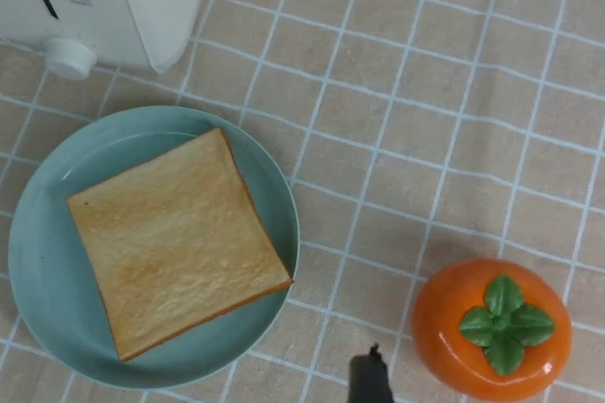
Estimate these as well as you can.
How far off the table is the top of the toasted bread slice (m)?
0.036 m
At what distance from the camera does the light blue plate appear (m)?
0.428 m
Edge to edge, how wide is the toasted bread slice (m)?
0.104 m
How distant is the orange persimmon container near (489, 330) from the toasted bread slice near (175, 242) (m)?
0.189 m
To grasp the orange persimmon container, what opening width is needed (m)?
0.087 m
